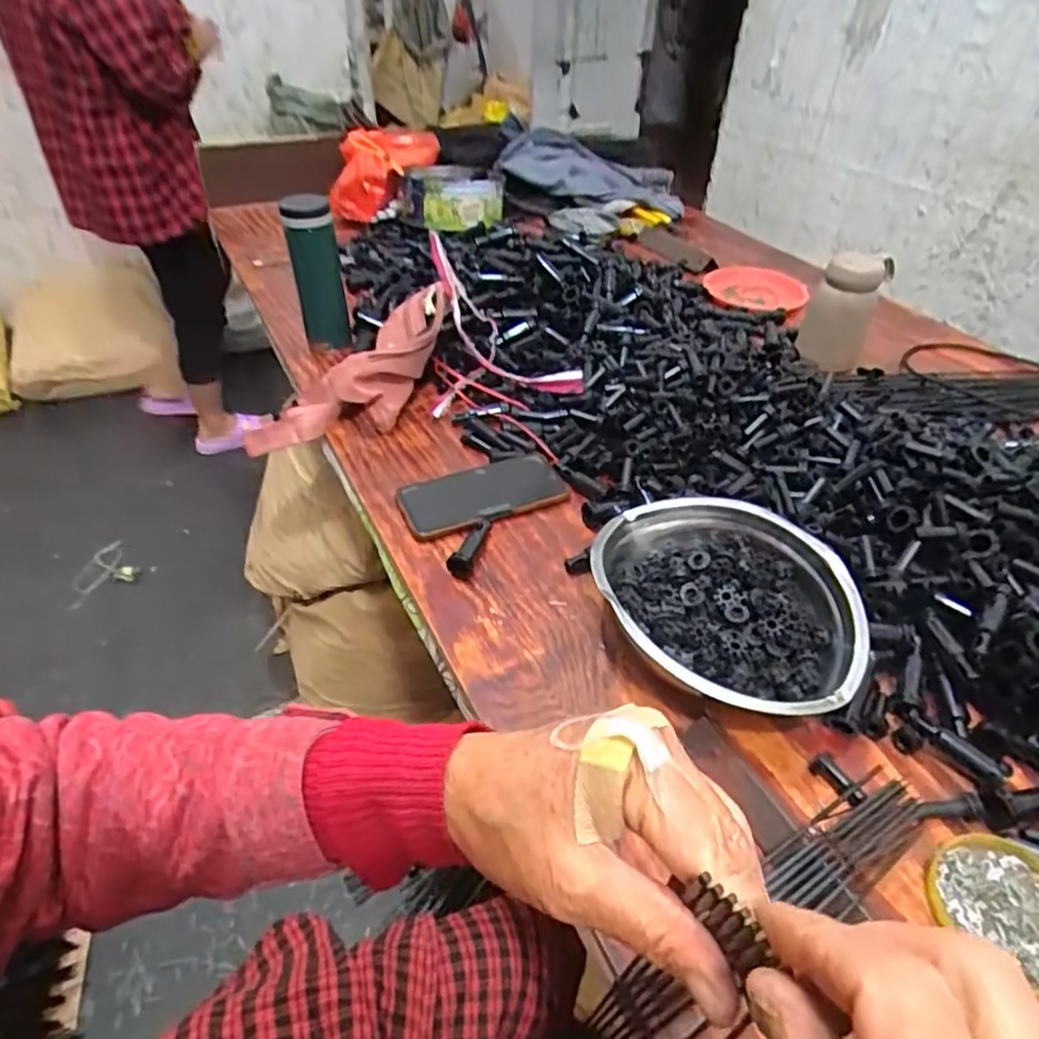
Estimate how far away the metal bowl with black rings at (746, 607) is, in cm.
52.9
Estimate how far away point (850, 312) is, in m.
0.831
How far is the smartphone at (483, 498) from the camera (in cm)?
67.8
